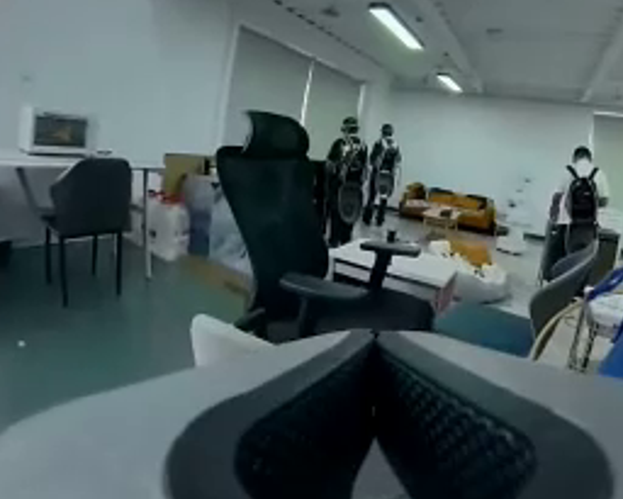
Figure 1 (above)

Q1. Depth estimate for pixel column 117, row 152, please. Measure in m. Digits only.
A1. 2.94

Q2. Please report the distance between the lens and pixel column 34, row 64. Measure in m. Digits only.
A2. 2.19

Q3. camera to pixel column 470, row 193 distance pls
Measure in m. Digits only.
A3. 4.90

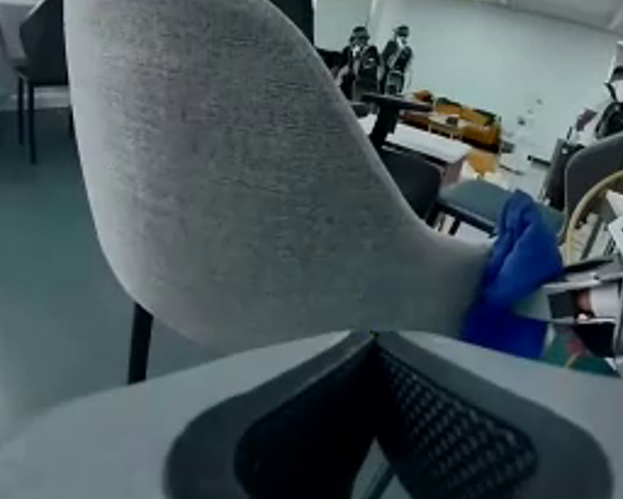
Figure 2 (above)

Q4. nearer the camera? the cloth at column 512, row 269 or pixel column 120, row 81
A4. pixel column 120, row 81

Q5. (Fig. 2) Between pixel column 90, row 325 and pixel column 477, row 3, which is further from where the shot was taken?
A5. pixel column 477, row 3

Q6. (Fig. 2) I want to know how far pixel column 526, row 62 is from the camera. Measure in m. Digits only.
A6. 3.83

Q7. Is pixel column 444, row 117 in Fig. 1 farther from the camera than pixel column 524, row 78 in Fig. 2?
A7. Yes

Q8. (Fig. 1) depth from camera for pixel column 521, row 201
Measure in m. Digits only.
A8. 4.58

